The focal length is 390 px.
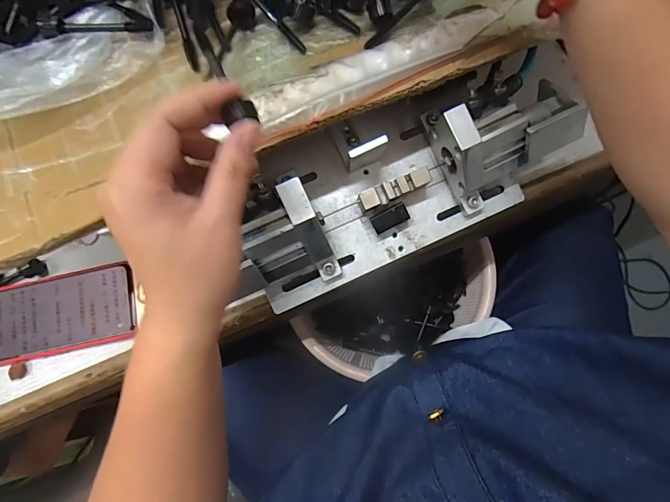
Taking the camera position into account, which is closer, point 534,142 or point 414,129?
point 534,142

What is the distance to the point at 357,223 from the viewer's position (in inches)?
15.15

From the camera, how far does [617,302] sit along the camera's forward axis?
0.51 meters

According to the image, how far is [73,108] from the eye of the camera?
316 millimetres

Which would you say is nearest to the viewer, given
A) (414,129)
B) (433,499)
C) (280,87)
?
(433,499)

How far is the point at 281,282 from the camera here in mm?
385

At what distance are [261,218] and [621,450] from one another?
0.911 ft

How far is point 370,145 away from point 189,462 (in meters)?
0.27

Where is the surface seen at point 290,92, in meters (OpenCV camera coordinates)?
(-0.031, -0.115, 0.285)

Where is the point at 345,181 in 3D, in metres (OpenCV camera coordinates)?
(0.013, -0.070, 0.388)

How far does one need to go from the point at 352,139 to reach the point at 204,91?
191 mm

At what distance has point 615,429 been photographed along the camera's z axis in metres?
0.18

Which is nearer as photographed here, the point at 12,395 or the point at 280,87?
the point at 280,87

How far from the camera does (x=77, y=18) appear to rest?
1.053ft

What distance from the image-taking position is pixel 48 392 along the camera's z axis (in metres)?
0.41

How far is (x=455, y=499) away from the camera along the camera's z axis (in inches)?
7.91

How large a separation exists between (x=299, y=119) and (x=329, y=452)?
236mm

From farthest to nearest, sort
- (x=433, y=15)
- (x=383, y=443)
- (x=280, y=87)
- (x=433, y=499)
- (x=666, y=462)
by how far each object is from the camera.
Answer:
(x=433, y=15) > (x=280, y=87) > (x=383, y=443) > (x=433, y=499) > (x=666, y=462)

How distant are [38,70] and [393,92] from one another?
258 mm

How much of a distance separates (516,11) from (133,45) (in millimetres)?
301

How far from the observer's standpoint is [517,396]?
0.736ft

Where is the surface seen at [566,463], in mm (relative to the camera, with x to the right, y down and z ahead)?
(116, 107, 185)
